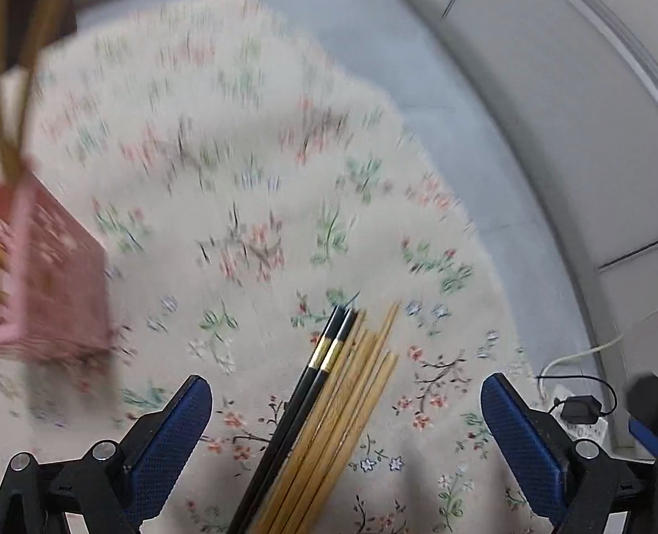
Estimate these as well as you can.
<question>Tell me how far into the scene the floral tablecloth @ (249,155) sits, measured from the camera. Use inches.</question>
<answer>Approximately 9.2 in.</answer>
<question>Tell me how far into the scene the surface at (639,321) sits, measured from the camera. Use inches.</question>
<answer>Approximately 16.8 in.</answer>
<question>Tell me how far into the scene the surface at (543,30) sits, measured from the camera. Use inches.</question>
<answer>Approximately 18.1 in.</answer>
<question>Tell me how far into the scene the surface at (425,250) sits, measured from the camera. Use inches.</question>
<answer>Approximately 9.2 in.</answer>
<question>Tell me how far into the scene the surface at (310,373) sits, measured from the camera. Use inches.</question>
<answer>Approximately 7.6 in.</answer>
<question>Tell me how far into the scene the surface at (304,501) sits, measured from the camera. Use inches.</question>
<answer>Approximately 6.5 in.</answer>
